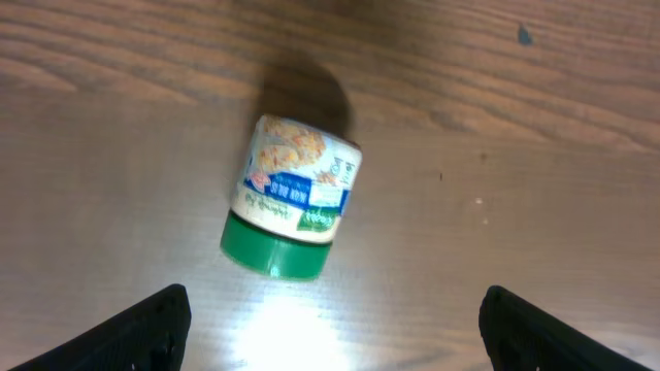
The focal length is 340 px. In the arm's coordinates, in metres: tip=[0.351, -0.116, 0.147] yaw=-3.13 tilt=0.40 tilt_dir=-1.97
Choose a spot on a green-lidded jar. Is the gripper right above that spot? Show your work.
Green-lidded jar: at (292, 192)
Going straight down, the gripper lands at: (304, 234)
Gap right in the picture ≈ -0.006 m
Gap up in the picture ≈ 0.023 m
Picture right, in the arm's axes = (cos(yaw), sin(yaw)) = (cos(-3.13), sin(-3.13)) = (-1.000, -0.012)
Picture up, in the arm's axes = (-sin(yaw), cos(yaw)) = (0.012, -1.000)
Move = gap right × picture right + gap up × picture up = -0.006 × (-1.000, -0.012) + 0.023 × (0.012, -1.000) = (0.006, -0.023) m
New position = tip + move = (0.351, -0.116) + (0.006, -0.023) = (0.357, -0.139) m
Length of the move = √(0.006² + (-0.023)²) = 0.024 m
Lined up (within 0.02 m)? 0.024 ≥ 0.02, so no
